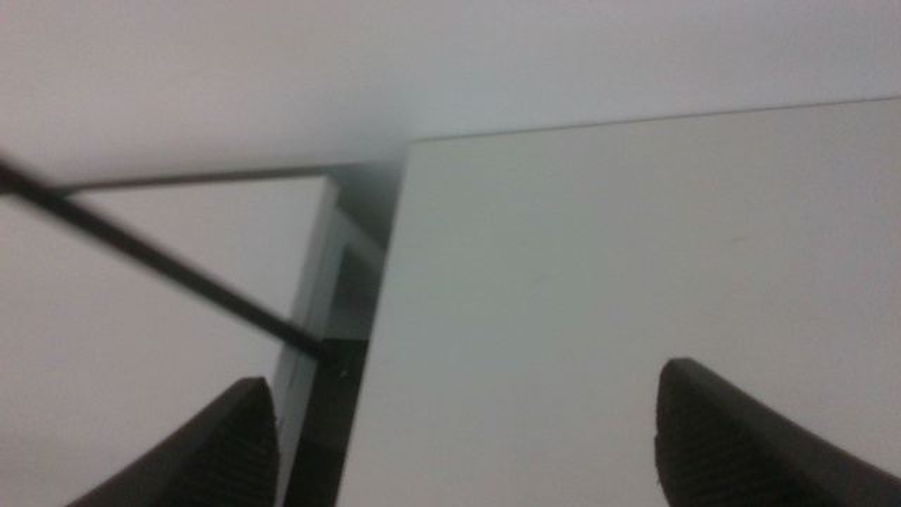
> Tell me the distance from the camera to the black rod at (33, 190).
About 13.8 inches.
